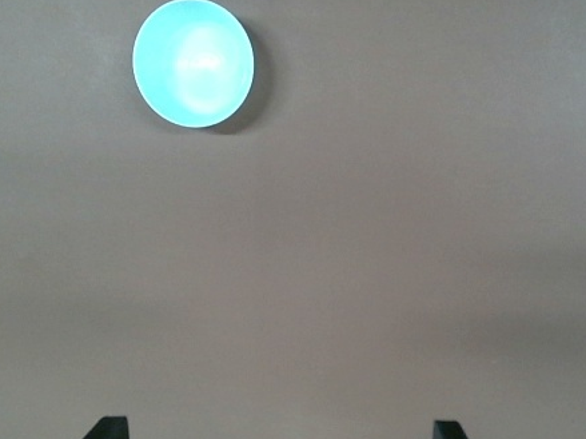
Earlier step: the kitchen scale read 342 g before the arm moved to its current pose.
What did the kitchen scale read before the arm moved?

342 g

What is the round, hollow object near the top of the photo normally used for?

Holding food

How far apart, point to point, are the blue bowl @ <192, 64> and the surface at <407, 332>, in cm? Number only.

37.5

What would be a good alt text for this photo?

A light blue bowl sits on a plain grey-brown surface, with two dark gripper tips at the bottom edge.

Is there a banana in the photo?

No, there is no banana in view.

